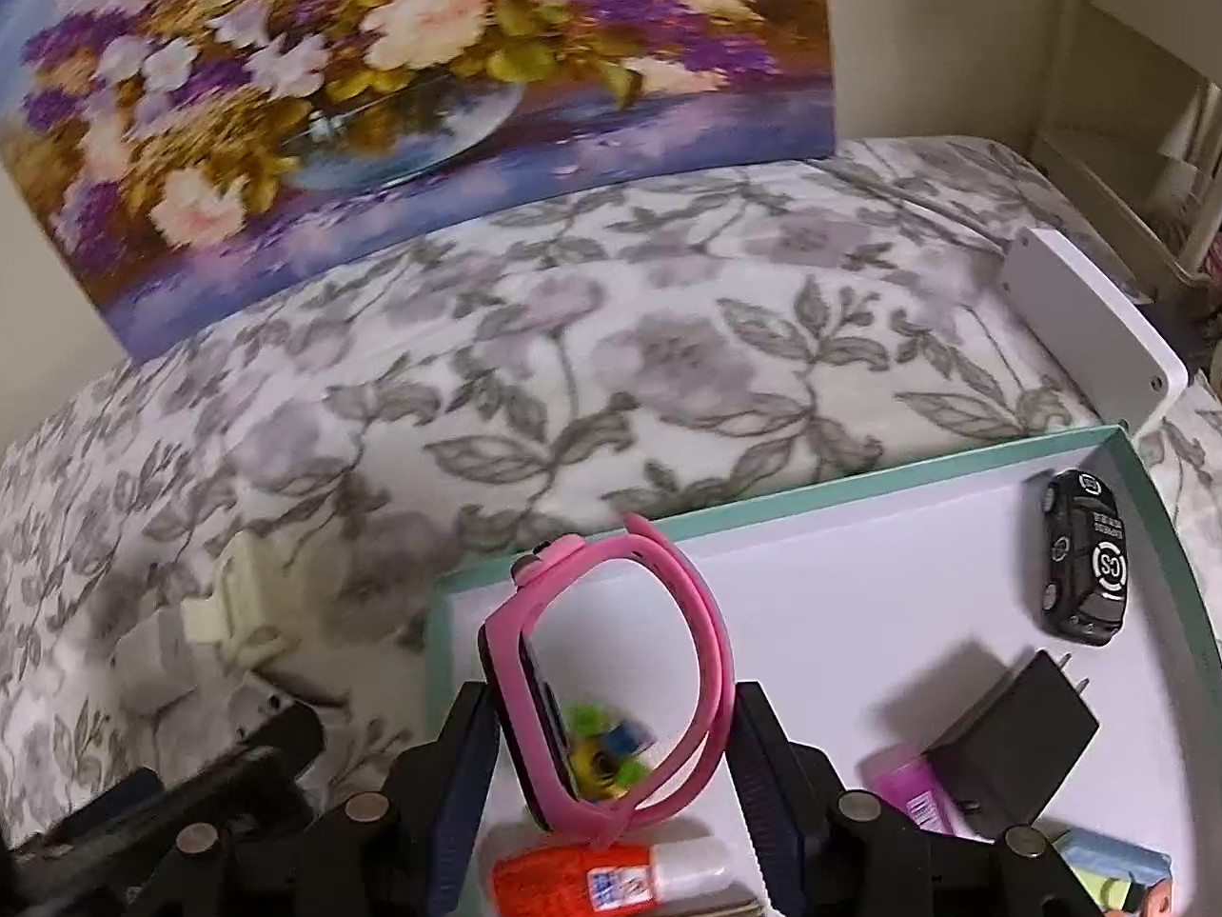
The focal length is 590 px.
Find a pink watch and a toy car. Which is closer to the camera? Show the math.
Pink watch: pixel (531, 715), depth ~ 10.7 cm
Toy car: pixel (1081, 599), depth ~ 15.6 cm
Depths: 10.7 < 15.6
Closer: pink watch
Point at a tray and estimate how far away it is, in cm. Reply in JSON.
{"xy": [875, 599], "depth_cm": 19.4}
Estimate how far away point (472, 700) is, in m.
0.11
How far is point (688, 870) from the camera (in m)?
0.15
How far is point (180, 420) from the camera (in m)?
0.32
